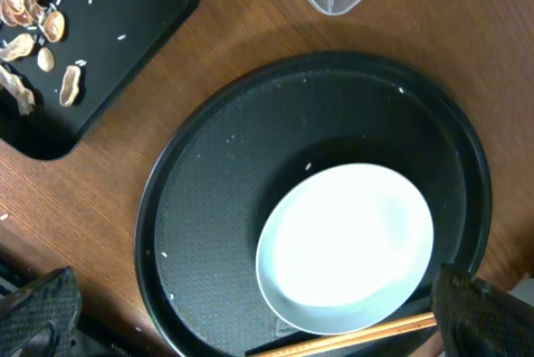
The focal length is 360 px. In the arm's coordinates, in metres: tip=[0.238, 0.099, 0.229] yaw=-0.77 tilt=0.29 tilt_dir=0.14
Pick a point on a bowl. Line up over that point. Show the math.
Bowl: pixel (343, 252)
Going straight down, the gripper lands at: (209, 135)
Gap right in the image ≈ 0.137 m
Gap up in the image ≈ -0.127 m
Image right, in the arm's axes = (cos(yaw), sin(yaw)) = (cos(-0.77), sin(-0.77)) = (0.718, -0.696)
Image up, in the arm's axes = (-sin(yaw), cos(yaw)) = (0.696, 0.718)
Move = gap right · image right + gap up · image up = 0.137 · (0.718, -0.696) + (-0.127) · (0.696, 0.718) = (0.010, -0.187) m
Target = tip + move = (0.238, 0.099) + (0.010, -0.187) = (0.248, -0.088) m
Distance to move = √(0.010² + (-0.187)²) = 0.187 m
Already lined up (within 0.02 m)? 0.187 ≥ 0.02, so no
